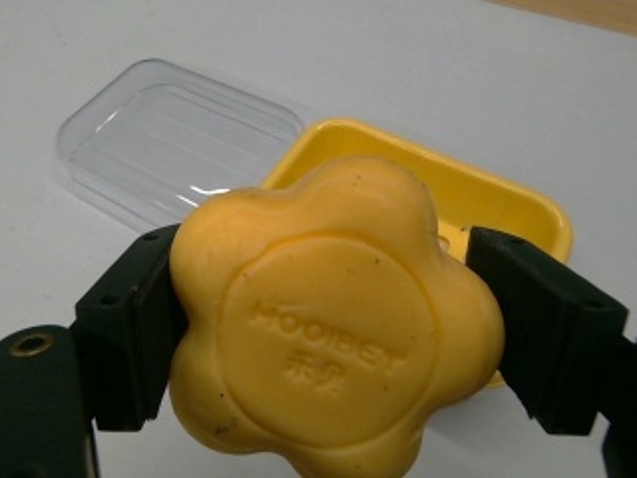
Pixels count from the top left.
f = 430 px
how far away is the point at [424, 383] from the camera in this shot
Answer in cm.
Approximately 7.2 cm

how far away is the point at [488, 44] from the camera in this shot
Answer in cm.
Approximately 30.7 cm

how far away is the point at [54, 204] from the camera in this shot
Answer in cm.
Approximately 23.6 cm

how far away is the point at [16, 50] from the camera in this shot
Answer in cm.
Approximately 30.9 cm

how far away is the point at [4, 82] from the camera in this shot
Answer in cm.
Approximately 29.0 cm

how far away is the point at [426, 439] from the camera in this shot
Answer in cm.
Approximately 18.0 cm

